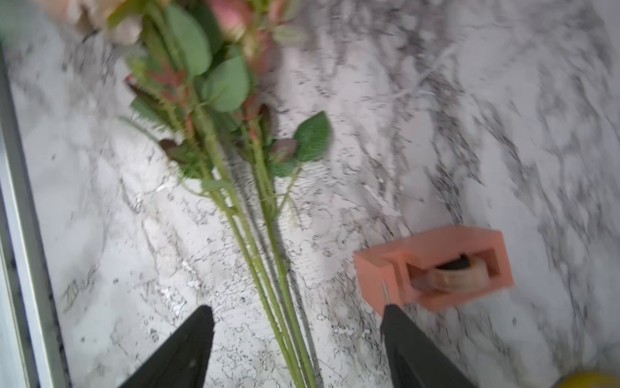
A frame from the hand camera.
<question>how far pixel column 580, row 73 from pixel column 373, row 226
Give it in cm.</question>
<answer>32</answer>
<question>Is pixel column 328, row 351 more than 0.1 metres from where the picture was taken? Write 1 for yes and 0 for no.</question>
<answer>1</answer>
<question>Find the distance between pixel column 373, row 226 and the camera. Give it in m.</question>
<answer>0.25</answer>
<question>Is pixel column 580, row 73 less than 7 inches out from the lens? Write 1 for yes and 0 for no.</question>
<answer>0</answer>
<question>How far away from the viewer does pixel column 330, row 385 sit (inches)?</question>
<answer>9</answer>
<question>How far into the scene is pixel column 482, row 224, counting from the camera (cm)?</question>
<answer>27</answer>
